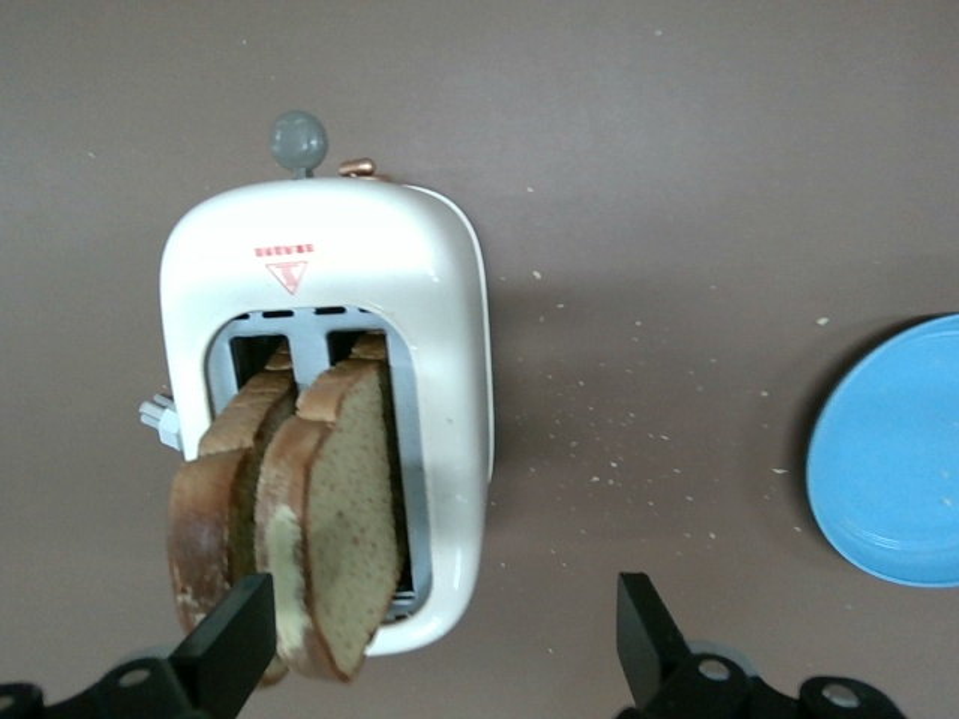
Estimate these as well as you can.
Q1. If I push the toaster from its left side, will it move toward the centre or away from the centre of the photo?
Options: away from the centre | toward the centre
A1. toward the centre

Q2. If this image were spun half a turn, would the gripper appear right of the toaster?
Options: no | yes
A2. no

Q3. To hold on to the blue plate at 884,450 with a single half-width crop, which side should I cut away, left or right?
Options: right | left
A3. left

